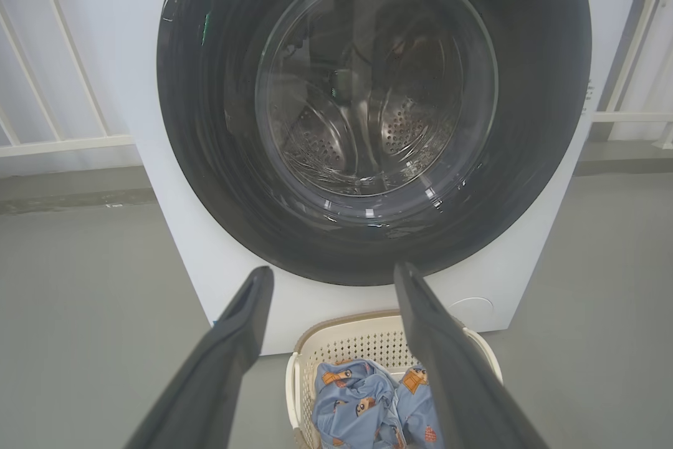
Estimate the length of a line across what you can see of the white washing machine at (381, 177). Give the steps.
Actual span ≈ 57.5 cm
Edge pixels: (149, 177), (569, 177)
Apparent span = 569 - 149 = 420 px
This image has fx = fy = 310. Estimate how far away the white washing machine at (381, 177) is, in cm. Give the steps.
Distance = focal length · actual span / apparent span = 310 · 57.5 / 420 = 42.4 cm
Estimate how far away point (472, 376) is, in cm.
6.3
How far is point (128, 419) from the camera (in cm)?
50.9
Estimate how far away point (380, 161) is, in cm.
44.9
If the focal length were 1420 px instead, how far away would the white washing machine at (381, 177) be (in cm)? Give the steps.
Distance = focal length · actual span / apparent span = 1420 · 57.5 / 420 = 194.4 cm
